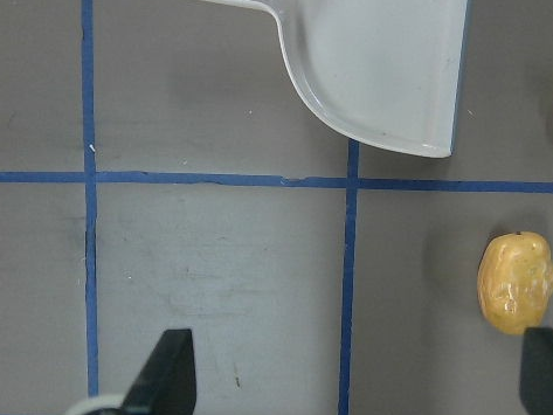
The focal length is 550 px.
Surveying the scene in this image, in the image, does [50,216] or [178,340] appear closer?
[178,340]

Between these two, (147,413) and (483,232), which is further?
(483,232)

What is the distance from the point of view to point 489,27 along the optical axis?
1.565 feet

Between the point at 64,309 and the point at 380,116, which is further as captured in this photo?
the point at 64,309

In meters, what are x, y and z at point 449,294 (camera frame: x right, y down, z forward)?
(0.163, 0.082, 0.505)

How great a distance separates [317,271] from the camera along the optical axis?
20.06 inches

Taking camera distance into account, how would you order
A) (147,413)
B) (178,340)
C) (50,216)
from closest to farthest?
(147,413) → (178,340) → (50,216)

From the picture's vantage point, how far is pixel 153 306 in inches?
20.54

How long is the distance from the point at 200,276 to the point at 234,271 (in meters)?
0.032

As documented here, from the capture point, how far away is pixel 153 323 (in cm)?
52.3

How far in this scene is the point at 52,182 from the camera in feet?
1.687

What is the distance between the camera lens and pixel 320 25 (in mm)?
482

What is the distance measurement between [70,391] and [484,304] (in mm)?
395

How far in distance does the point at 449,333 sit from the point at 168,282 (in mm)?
269

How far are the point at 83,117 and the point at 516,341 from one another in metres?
0.452

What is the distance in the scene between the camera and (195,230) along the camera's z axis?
512 millimetres

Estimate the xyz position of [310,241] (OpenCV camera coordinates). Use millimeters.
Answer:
(32, 31, 507)

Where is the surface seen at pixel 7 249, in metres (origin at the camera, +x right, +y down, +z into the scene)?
(-0.247, 0.039, 0.523)

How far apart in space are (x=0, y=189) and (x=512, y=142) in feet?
1.540

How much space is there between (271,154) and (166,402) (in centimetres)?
39.4

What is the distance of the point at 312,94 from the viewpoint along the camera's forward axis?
1.612 feet

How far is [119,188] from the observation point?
0.512 m

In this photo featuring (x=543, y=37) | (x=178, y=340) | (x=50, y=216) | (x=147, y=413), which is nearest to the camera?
(x=147, y=413)
